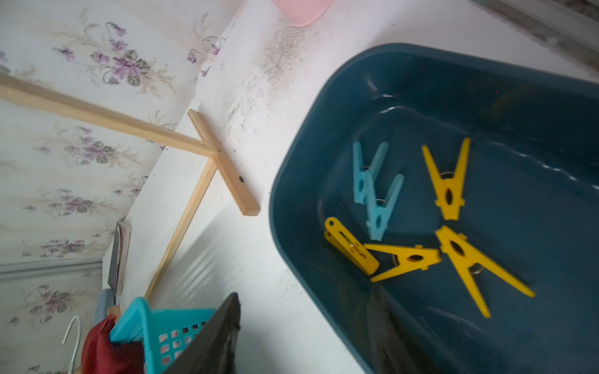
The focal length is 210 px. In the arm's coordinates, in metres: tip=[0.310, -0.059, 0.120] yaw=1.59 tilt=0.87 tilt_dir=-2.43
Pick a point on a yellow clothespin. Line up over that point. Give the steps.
Yellow clothespin: at (465, 255)
Where the gripper would land: (377, 269)
Gap right in the picture ≈ 0.060 m
Gap up in the picture ≈ 0.016 m
Picture right, in the arm's axes = (cos(yaw), sin(yaw)) = (cos(1.59), sin(1.59)) = (-0.019, 1.000)
Picture up, in the arm's axes = (-sin(yaw), cos(yaw)) = (-1.000, -0.019)
Move = gap right * picture right + gap up * picture up = 0.060 * (-0.019, 1.000) + 0.016 * (-1.000, -0.019) = (-0.017, 0.060) m
New position = tip + move = (0.310, -0.059) + (-0.017, 0.060) = (0.293, 0.001) m
Length of the move = sqrt((-0.017)^2 + 0.060^2) = 0.062 m
Already lined up (within 0.02 m)? 0.062 >= 0.02, so no
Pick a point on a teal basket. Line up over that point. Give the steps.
Teal basket: at (167, 329)
Where the gripper would land: (377, 269)
Gap right in the picture ≈ -0.216 m
Gap up in the picture ≈ -0.077 m
Picture right, in the arm's axes = (cos(yaw), sin(yaw)) = (cos(1.59), sin(1.59)) = (-0.019, 1.000)
Picture up, in the arm's axes = (-sin(yaw), cos(yaw)) = (-1.000, -0.019)
Move = gap right * picture right + gap up * picture up = -0.216 * (-0.019, 1.000) + (-0.077) * (-1.000, -0.019) = (0.081, -0.215) m
New position = tip + move = (0.310, -0.059) + (0.081, -0.215) = (0.391, -0.274) m
Length of the move = sqrt(0.081^2 + (-0.215)^2) = 0.230 m
Already lined up (within 0.02 m)? 0.230 >= 0.02, so no
